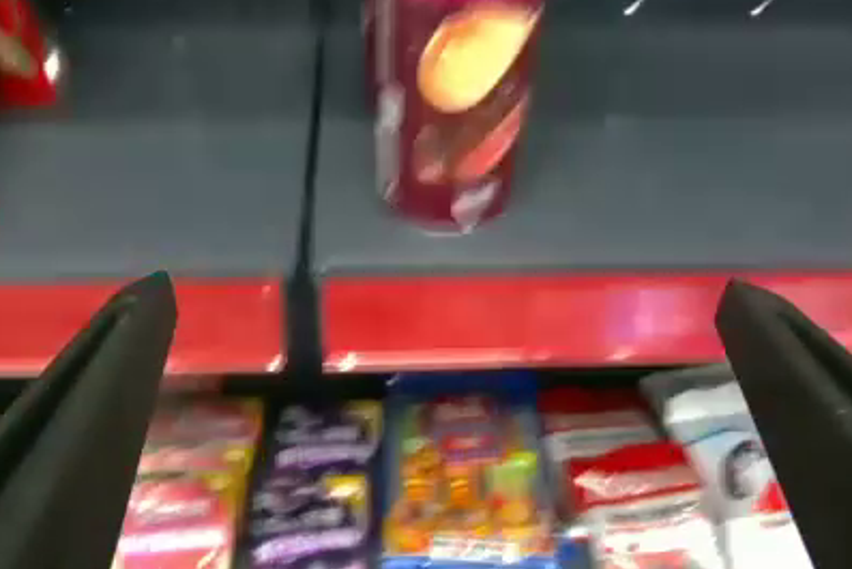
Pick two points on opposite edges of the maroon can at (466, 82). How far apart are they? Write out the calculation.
Actual size ≈ 6.3 cm
Opposite edges: (376, 82), (529, 82)
Size in the image = 529 - 376 = 153 px
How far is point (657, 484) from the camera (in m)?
0.66
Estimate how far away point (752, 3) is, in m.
0.52
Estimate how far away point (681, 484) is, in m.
0.65
